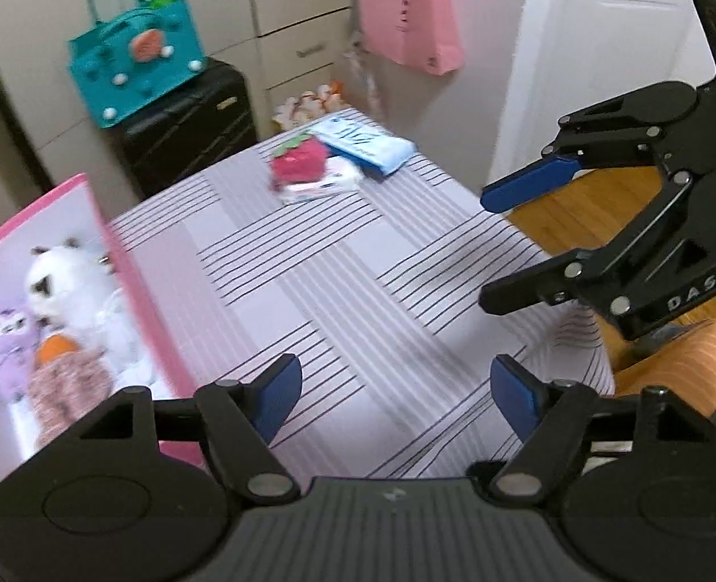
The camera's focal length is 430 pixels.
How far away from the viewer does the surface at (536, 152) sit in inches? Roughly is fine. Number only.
43
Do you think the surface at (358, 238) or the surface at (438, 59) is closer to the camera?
surface at (358, 238)
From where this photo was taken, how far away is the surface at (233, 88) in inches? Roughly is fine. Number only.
34
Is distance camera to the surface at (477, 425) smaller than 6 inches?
Nope.
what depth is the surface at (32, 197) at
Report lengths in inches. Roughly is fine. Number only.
39
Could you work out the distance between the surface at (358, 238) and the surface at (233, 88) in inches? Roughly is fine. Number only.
27
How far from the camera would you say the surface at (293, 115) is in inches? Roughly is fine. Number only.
49
